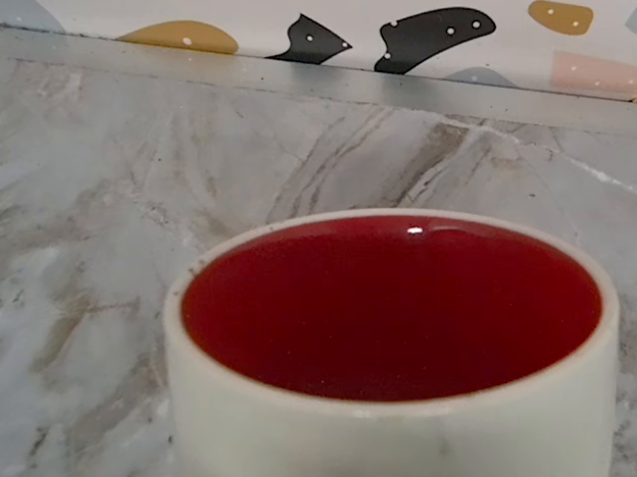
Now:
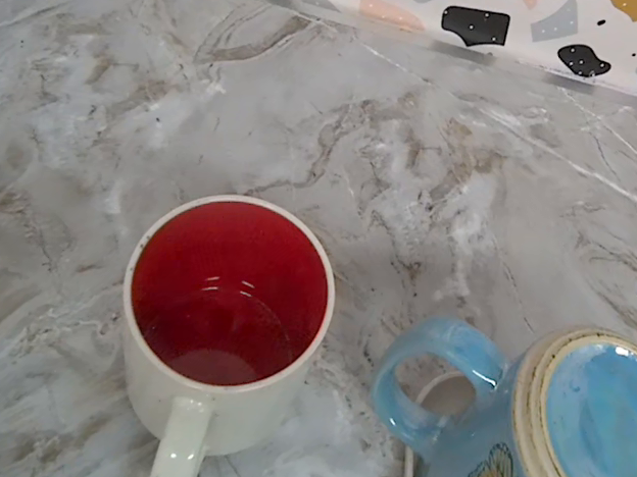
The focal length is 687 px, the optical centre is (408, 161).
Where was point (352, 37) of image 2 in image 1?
[552, 149]
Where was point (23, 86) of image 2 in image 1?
out of view
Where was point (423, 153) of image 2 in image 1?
out of view
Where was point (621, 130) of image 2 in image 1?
out of view
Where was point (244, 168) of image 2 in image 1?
out of view
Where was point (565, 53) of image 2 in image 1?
out of view
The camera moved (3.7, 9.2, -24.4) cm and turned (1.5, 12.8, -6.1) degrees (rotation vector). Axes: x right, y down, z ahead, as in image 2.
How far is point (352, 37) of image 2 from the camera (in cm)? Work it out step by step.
Match in image 1: (552, 149)
Lens distortion: small, but non-square pixels can throw off triangulation
Depth by eye ≈ 50.9 cm
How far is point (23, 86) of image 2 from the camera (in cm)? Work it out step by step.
Match in image 1: out of view, so can't triangulate
Depth by eye ≈ 40.0 cm
